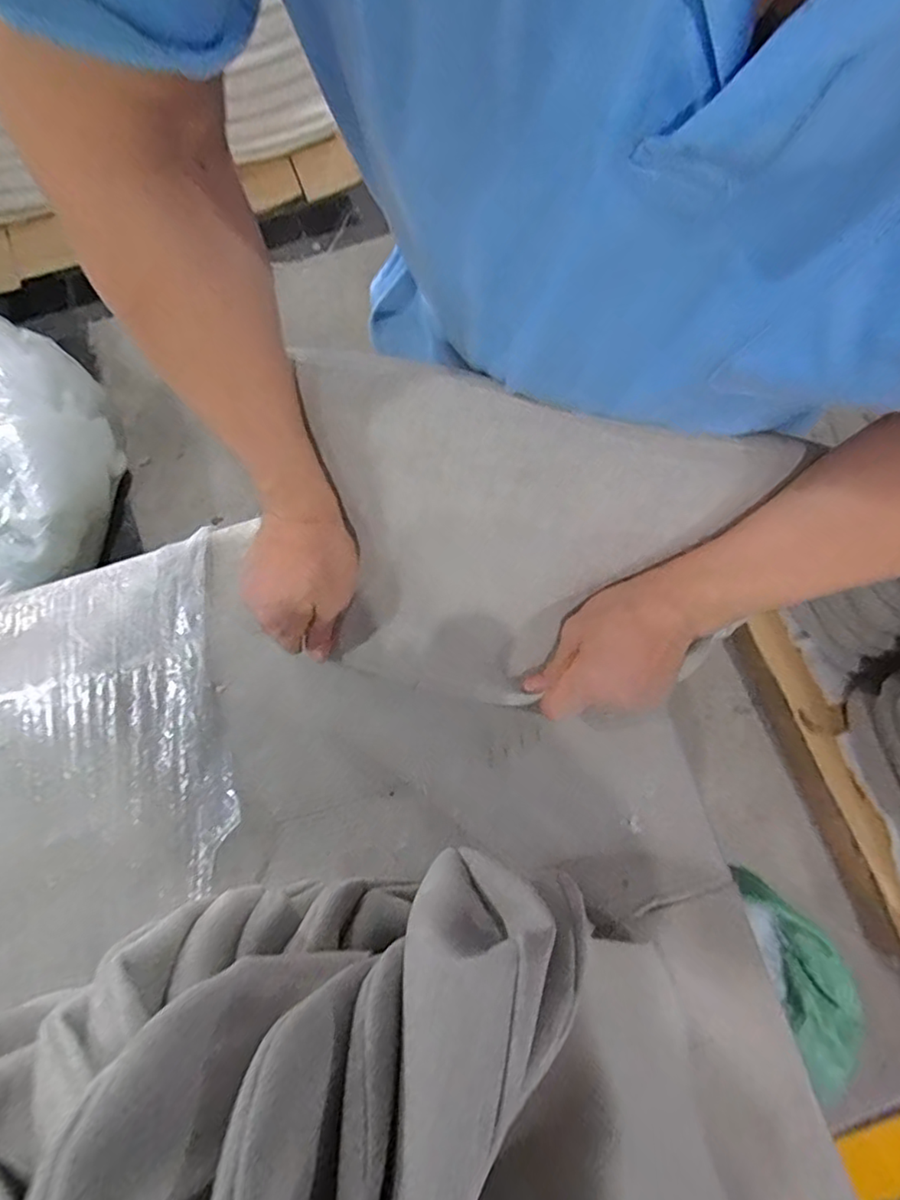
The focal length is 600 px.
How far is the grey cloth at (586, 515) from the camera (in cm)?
43.5
